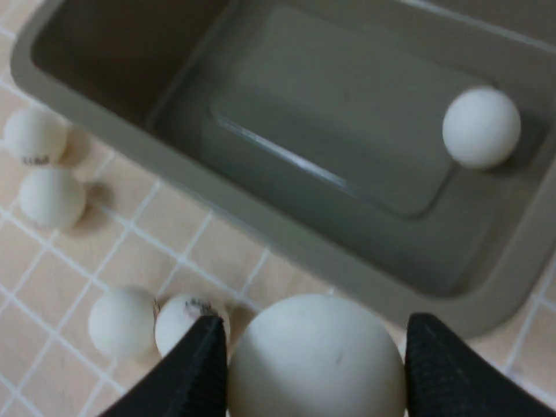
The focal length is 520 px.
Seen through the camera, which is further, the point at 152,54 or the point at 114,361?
the point at 152,54

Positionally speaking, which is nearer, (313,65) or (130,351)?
(130,351)

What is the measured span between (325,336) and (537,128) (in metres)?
0.237

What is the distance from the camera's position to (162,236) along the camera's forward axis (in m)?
0.331

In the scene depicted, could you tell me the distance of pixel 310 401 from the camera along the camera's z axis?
103 mm

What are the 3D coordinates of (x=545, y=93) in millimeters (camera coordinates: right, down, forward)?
(154, -66, 299)

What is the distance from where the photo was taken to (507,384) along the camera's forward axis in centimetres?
8.4

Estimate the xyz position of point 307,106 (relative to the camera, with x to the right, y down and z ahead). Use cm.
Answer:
(1.9, -6.6, 33.8)

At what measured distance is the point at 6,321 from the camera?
0.339 m

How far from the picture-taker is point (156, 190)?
1.131ft

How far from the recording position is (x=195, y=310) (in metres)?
0.271

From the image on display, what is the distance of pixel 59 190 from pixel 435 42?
0.837 feet

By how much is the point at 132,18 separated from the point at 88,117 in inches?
5.11

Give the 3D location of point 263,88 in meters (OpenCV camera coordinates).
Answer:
(-0.010, -0.080, 0.352)

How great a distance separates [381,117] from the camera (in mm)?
321

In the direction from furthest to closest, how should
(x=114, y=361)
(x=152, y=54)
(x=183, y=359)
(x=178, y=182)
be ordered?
(x=152, y=54), (x=114, y=361), (x=178, y=182), (x=183, y=359)

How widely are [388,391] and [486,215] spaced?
0.660ft

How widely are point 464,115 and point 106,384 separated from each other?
0.821 feet

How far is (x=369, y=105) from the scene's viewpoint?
0.327m

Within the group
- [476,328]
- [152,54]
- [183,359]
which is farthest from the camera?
[152,54]

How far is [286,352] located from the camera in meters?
0.109

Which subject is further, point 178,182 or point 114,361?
point 114,361

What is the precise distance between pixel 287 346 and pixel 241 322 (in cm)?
19.1
